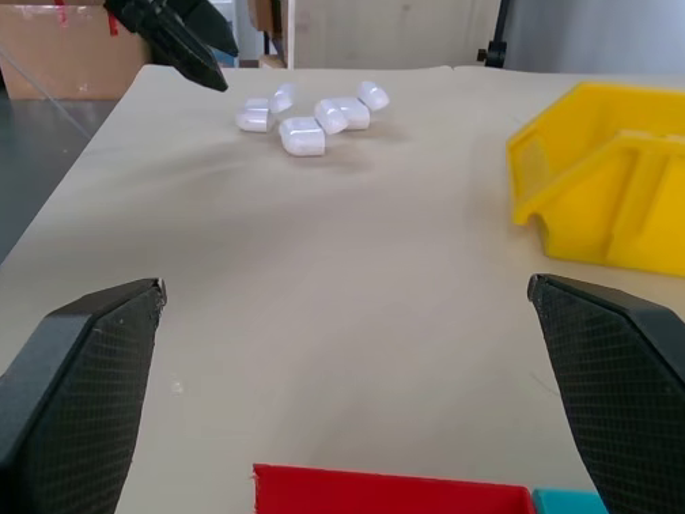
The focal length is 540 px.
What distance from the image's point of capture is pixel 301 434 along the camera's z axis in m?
0.198

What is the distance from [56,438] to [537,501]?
12.7 cm

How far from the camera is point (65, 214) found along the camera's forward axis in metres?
0.330

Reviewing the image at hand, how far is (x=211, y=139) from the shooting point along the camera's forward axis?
0.458 metres

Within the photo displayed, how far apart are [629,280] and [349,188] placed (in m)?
0.187

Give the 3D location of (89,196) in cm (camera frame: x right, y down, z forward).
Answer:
(-16.7, -4.0, 35.0)

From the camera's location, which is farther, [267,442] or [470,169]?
[470,169]

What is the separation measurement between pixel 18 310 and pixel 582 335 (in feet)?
0.837

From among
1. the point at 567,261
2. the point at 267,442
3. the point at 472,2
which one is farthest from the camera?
the point at 472,2

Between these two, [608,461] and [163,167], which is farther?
[163,167]

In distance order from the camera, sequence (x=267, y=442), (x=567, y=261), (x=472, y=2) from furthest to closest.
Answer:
(x=472, y=2) > (x=567, y=261) > (x=267, y=442)

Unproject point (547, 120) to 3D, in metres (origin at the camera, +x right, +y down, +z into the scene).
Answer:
(0.143, -0.096, 0.383)

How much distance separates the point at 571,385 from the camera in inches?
3.49

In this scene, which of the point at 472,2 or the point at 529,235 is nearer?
the point at 529,235

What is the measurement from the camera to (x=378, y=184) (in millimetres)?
399

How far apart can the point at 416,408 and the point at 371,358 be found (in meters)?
0.032

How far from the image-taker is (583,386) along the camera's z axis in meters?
0.085

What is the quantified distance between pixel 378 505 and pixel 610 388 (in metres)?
0.092

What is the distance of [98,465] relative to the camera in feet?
0.229

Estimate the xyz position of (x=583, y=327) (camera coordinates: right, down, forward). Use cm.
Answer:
(3.8, 1.1, 8.5)

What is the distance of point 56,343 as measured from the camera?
0.067 m

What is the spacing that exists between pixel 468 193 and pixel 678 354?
33.6cm

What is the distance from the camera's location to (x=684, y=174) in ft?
0.912
